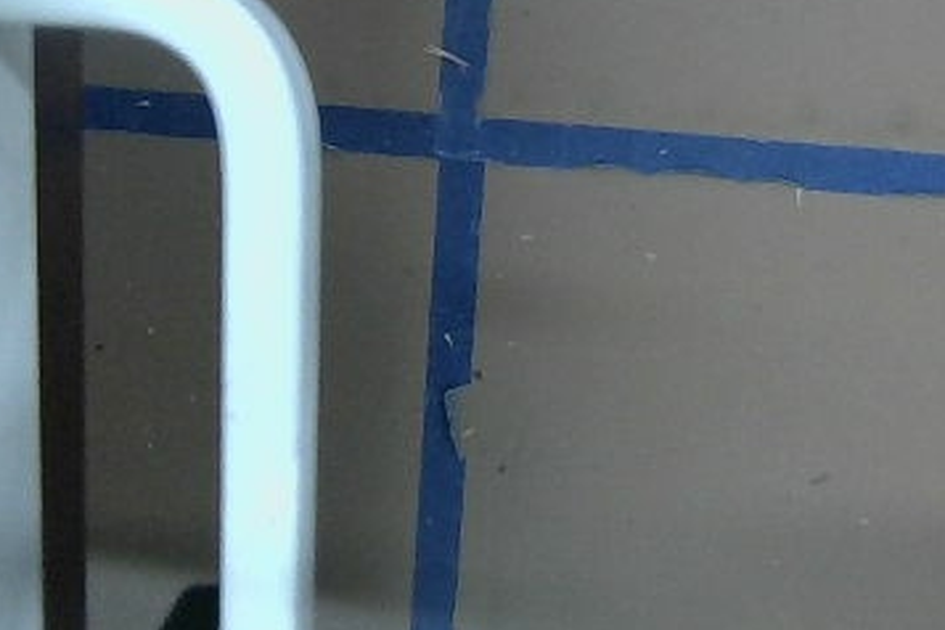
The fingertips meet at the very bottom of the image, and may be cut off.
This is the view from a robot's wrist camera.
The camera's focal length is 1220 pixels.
Centering the tool tip on the white handle seen at (271, 311) calls for a sideways translation of 4 cm to the left.
To point right at the white handle seen at (271, 311), the image-frame shift for the gripper is up.
